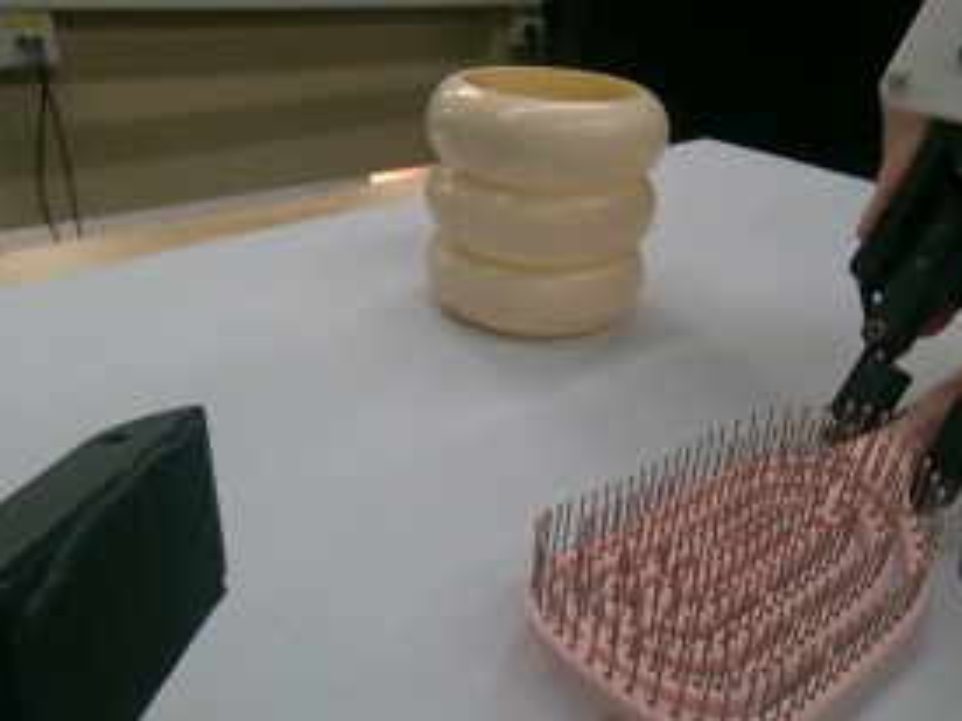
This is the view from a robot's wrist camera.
How wide do my fingers need to spread to hold the cream holder at 550,134 in centimeters? Digits only.

9.8

Who's closer to the camera, the cream holder at 550,134 or the pink brush?

pink brush

How far do you reckon the pink brush at 725,593 is from the cream holder at 550,134 in centimeters? Digits only.

18.5

